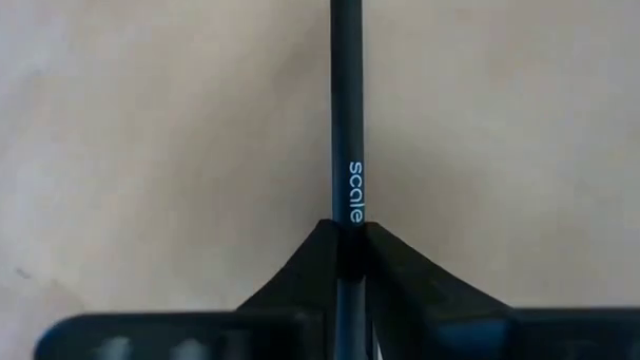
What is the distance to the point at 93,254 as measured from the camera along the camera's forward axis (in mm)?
126

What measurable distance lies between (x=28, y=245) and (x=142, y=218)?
0.05m

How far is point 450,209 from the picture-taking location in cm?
10.3

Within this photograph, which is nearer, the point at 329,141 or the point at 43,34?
the point at 329,141

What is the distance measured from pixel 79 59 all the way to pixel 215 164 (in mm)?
70

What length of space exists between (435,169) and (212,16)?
0.302 ft

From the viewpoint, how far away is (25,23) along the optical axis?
5.28 inches

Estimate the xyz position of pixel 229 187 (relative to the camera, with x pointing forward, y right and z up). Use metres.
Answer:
(0.117, -0.031, -0.002)

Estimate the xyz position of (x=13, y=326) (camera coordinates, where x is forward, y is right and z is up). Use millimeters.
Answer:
(133, -120, -57)

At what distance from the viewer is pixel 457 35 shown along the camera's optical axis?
10.4 cm

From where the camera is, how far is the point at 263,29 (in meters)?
0.12

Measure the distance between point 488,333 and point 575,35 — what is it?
0.324 ft

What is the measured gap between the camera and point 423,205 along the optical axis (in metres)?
0.10

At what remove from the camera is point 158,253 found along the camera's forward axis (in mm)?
121

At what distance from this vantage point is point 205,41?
0.392ft

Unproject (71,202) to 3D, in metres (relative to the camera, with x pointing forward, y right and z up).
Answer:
(0.129, -0.095, -0.008)

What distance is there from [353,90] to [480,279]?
0.07 meters

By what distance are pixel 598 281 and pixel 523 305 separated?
0.069 ft

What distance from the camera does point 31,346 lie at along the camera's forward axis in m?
0.13

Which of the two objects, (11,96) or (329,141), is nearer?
(329,141)
